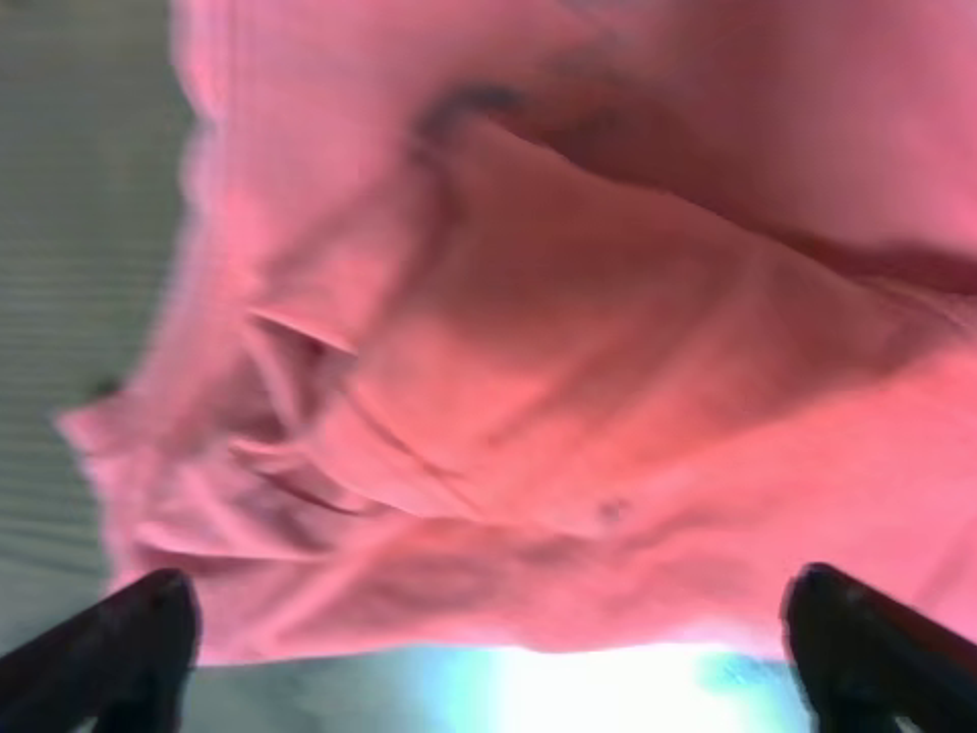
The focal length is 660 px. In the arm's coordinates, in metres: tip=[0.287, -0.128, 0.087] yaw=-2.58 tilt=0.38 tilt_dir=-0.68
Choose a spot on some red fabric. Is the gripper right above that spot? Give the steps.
Red fabric: pixel (640, 332)
Going straight down, the gripper lands at: (524, 480)
Gap right in the image ≈ 0.027 m
Gap up in the image ≈ 0.036 m
Image right, in the arm's axes = (cos(yaw), sin(yaw)) = (cos(-2.58), sin(-2.58)) = (-0.846, -0.533)
Image up, in the arm's axes = (-sin(yaw), cos(yaw)) = (0.533, -0.846)
Move = gap right * image right + gap up * image up = 0.027 * (-0.846, -0.533) + 0.036 * (0.533, -0.846) = (-0.004, -0.045) m
New position = tip + move = (0.287, -0.128) + (-0.004, -0.045) = (0.283, -0.173) m
Distance to move = sqrt((-0.004)^2 + (-0.045)^2) = 0.045 m
Lined up (within 0.02 m)? 0.045 >= 0.02, so no
